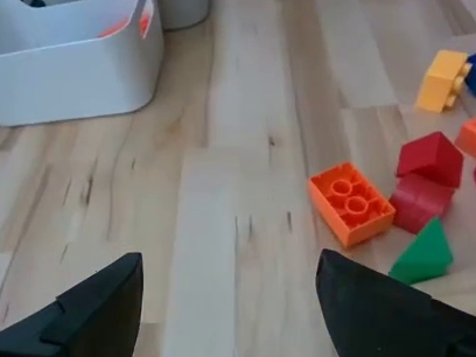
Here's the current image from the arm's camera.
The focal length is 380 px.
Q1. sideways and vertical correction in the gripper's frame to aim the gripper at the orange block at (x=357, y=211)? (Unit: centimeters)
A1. right: 9.4 and down: 3.0

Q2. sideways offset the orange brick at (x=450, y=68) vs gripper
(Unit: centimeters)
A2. right: 17.5

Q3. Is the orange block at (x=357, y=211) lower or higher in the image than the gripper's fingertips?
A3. higher

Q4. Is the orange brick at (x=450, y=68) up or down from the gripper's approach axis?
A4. up

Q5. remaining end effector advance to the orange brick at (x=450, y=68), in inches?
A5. 7.5

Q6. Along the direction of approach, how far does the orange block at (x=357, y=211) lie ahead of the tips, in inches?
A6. 5.0

